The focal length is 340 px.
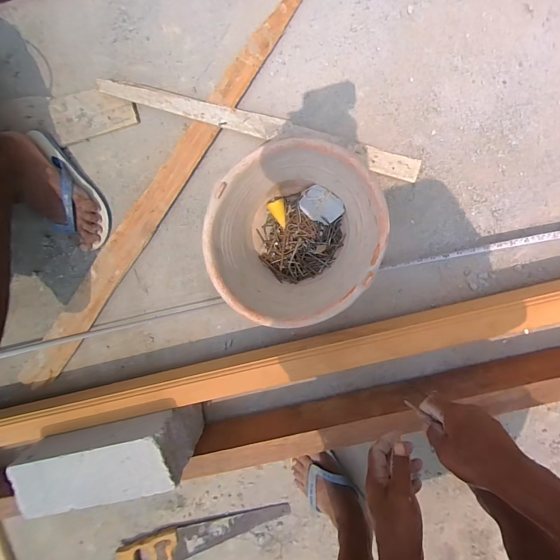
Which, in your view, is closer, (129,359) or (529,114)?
(529,114)

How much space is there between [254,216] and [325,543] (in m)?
0.76

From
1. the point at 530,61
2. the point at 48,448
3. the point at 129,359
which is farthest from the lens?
the point at 129,359

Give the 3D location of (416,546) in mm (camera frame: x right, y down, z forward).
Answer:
(151, 290, 390)

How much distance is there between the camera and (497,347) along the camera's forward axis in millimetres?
702

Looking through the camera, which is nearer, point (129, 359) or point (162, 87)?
point (162, 87)

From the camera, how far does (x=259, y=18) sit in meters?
0.64

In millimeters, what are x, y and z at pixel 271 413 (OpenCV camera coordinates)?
(-16, 284, 758)

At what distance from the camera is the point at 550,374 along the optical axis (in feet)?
2.01

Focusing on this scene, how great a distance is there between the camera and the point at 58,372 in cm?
79.7

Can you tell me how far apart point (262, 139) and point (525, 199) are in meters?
0.53

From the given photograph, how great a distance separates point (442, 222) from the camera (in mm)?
671

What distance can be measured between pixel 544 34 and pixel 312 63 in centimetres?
43.5

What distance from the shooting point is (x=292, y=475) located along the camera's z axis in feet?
2.60

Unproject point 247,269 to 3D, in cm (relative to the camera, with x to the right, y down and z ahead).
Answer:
(-5.9, -2.2, 63.3)

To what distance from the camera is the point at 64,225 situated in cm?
68.5

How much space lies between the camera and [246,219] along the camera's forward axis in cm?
65.4

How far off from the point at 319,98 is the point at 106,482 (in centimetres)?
79.8

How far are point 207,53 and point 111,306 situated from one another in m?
0.56

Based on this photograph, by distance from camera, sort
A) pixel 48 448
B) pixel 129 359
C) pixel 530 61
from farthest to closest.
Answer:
pixel 129 359, pixel 48 448, pixel 530 61

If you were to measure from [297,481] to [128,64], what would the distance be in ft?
3.07

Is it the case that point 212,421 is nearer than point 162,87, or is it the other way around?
point 162,87

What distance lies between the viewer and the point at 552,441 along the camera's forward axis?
0.73 m
